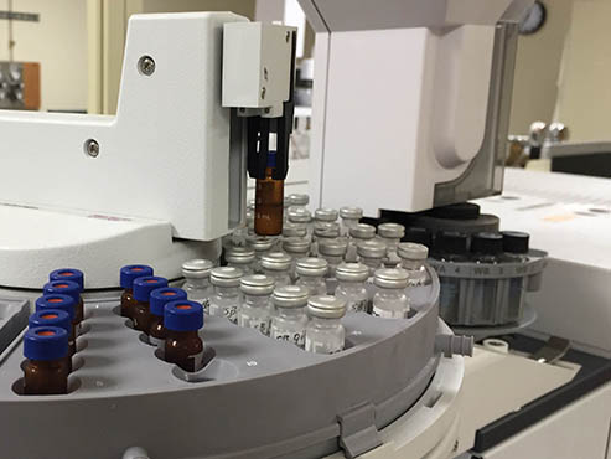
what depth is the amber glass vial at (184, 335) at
about 28.7 cm

